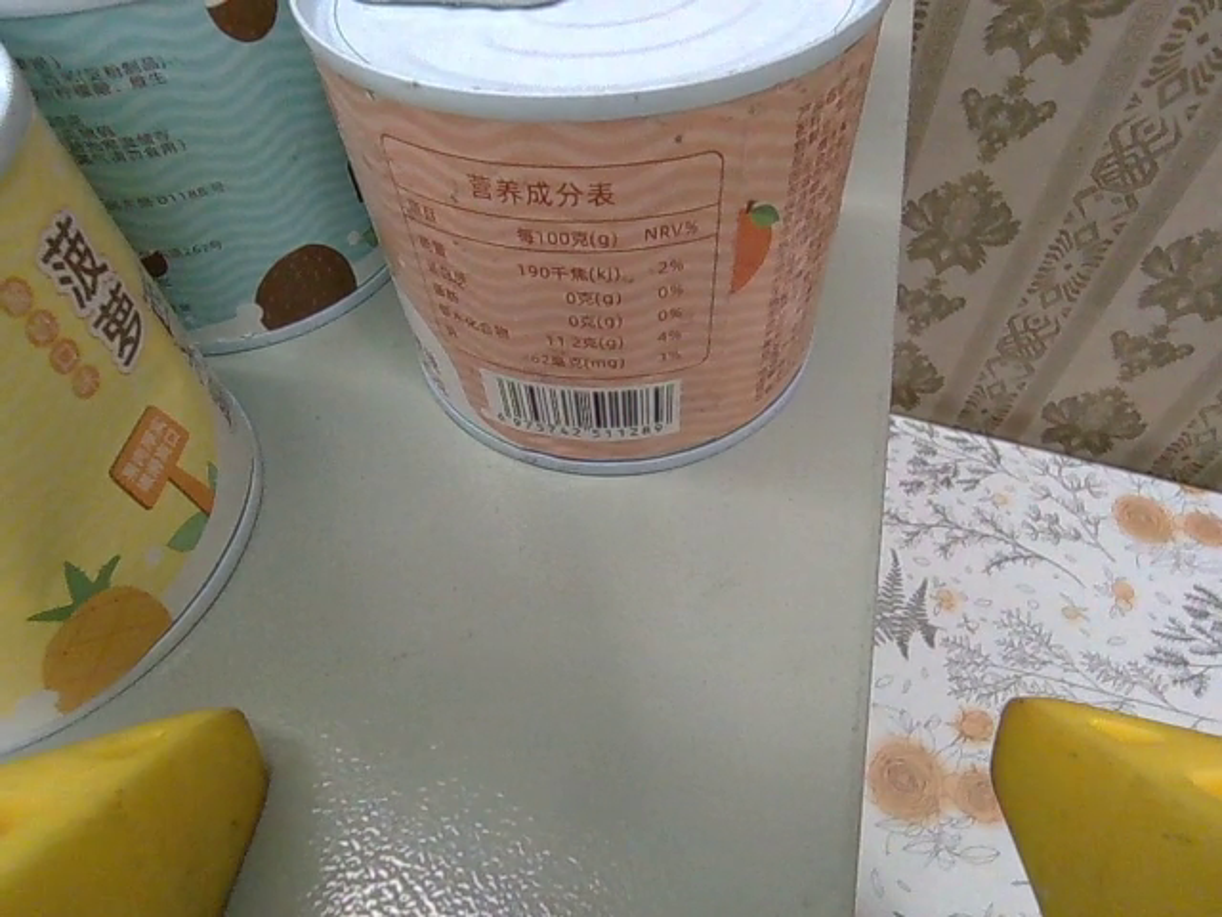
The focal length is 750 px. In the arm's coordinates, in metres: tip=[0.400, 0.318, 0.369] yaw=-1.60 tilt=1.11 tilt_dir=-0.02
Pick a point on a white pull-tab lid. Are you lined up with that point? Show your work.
White pull-tab lid: at (569, 58)
Going straight down, the gripper lands at: (626, 748)
Error right in the picture ~ -0.003 m
Error up in the picture ~ 0.051 m
Picture right, in the arm's axes = (cos(yaw), sin(yaw)) = (cos(-1.60), sin(-1.60)) = (-0.029, -1.000)
Picture up, in the arm's axes = (-sin(yaw), cos(yaw)) = (1.000, -0.029)
Move = error right * picture right + error up * picture up = -0.003 * (-0.029, -1.000) + 0.051 * (1.000, -0.029) = (0.051, 0.002) m
Goal = tip + move = (0.400, 0.318) + (0.051, 0.002) = (0.451, 0.320) m
Length of the move = sqrt(0.051**2 + 0.002**2) = 0.051 m
Lined up (within 0.02 m)? 0.051 >= 0.02, so no
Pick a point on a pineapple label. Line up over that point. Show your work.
Pineapple label: at (128, 495)
Going straight down, the gripper lands at: (626, 748)
Error right in the picture ~ -0.062 m
Error up in the picture ~ 0.025 m
Picture right, in the arm's axes = (cos(yaw), sin(yaw)) = (cos(-1.60), sin(-1.60)) = (-0.029, -1.000)
Picture up, in the arm's axes = (-sin(yaw), cos(yaw)) = (1.000, -0.029)
Move = error right * picture right + error up * picture up = -0.062 * (-0.029, -1.000) + 0.025 * (1.000, -0.029) = (0.027, 0.061) m
Goal = tip + move = (0.400, 0.318) + (0.027, 0.061) = (0.427, 0.379) m
Length of the move = sqrt(0.027**2 + 0.061**2) = 0.067 m
Lined up to begin with (within 0.02 m)? 0.067 >= 0.02, so no
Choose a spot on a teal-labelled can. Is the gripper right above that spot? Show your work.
Teal-labelled can: at (188, 104)
Going straight down, the gripper lands at: (626, 748)
Error right in the picture ~ -0.059 m
Error up in the picture ~ 0.074 m
Picture right, in the arm's axes = (cos(yaw), sin(yaw)) = (cos(-1.60), sin(-1.60)) = (-0.029, -1.000)
Picture up, in the arm's axes = (-sin(yaw), cos(yaw)) = (1.000, -0.029)
Move = error right * picture right + error up * picture up = -0.059 * (-0.029, -1.000) + 0.074 * (1.000, -0.029) = (0.076, 0.057) m
Goal = tip + move = (0.400, 0.318) + (0.076, 0.057) = (0.476, 0.375) m
Length of the move = sqrt(0.076**2 + 0.057**2) = 0.095 m
Lined up (within 0.02 m)? 0.095 >= 0.02, so no
